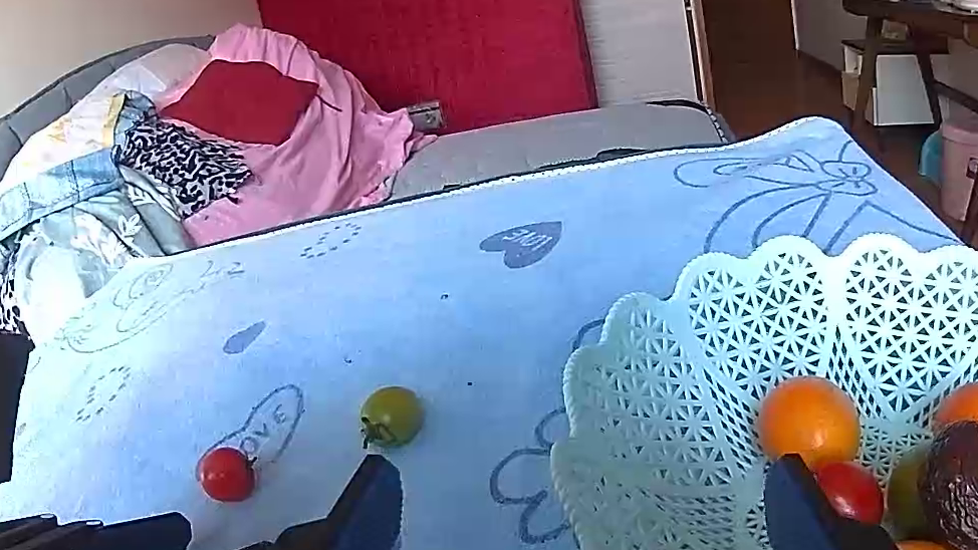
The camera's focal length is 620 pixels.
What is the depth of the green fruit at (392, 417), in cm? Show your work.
True size ≈ 2.9 cm
Opposite edges: (360, 417), (423, 417)
Size in the image = 423 - 360 = 63 px
Depth = focal length × true size / size in the image = 620 × 2.9 / 63 = 28.5 cm
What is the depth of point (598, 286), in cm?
36.4
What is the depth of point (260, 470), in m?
0.28
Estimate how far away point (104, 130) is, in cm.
119.6
